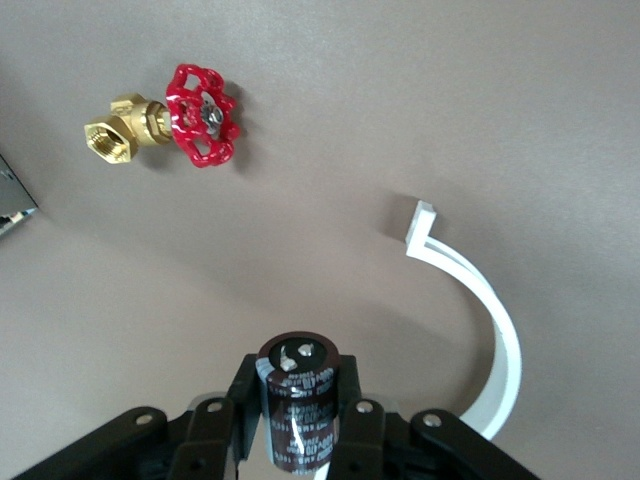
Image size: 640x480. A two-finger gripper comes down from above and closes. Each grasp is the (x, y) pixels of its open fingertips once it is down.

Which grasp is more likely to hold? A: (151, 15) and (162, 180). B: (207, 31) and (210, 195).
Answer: B

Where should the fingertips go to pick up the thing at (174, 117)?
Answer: [[199, 48], [220, 182]]

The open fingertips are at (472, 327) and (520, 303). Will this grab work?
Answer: Yes

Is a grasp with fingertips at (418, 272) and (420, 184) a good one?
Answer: Yes

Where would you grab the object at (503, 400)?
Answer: [[463, 312], [520, 296]]

